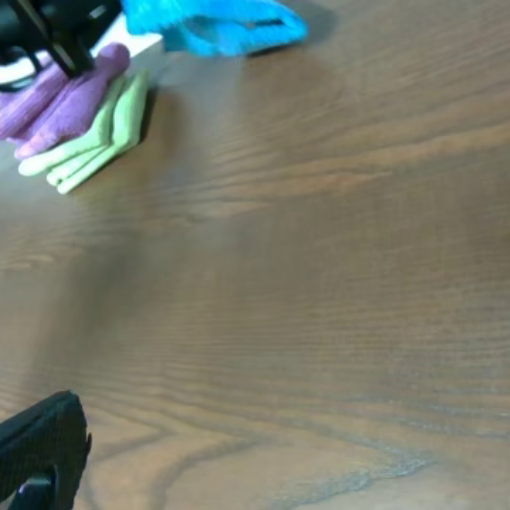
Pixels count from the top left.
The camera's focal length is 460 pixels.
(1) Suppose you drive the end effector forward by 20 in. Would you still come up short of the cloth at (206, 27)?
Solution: no
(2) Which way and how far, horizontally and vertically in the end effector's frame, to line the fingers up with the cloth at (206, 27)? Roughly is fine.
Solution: Go 8 cm to the left and 8 cm up.
